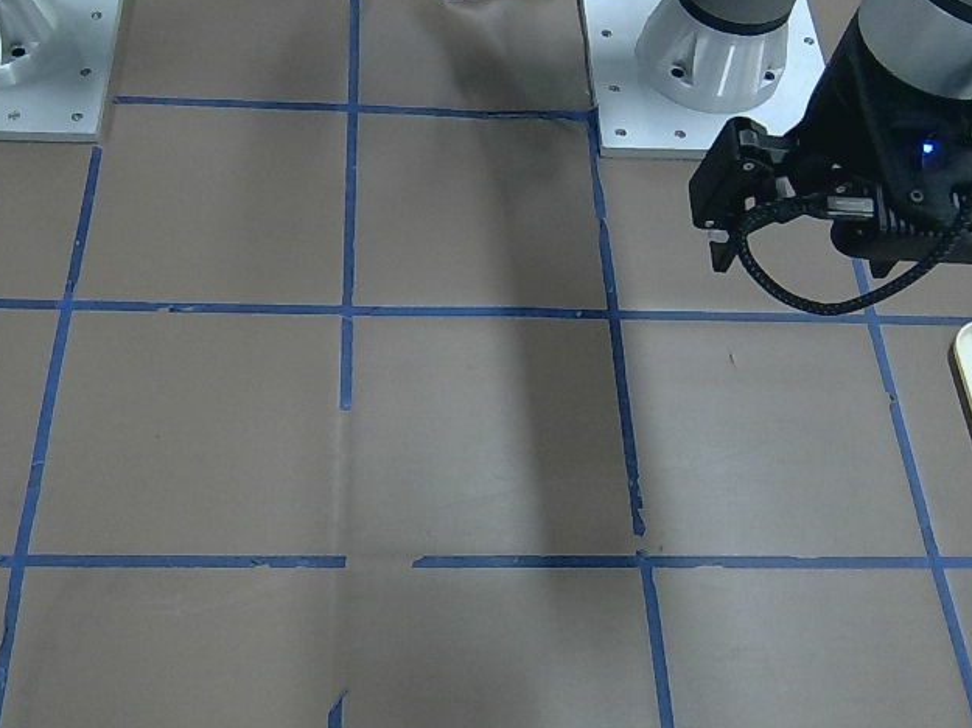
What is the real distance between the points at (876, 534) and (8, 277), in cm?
78.1
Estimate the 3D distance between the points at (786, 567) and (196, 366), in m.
0.518
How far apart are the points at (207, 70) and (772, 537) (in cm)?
71.2
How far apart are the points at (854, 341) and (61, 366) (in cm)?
70.3
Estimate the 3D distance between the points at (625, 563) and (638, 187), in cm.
39.1
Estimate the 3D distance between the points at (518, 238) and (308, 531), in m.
0.354
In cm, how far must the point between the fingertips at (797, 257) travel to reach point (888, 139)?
16.8
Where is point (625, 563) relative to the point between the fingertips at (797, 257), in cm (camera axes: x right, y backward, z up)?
-5.4, -24.3, -21.2
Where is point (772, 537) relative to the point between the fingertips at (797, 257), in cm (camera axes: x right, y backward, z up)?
6.7, -25.8, -19.3
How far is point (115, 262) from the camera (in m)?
0.986
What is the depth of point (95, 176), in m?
1.035
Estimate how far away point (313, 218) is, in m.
1.018
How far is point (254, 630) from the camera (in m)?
0.825
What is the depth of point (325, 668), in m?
0.809
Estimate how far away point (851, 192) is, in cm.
53.3
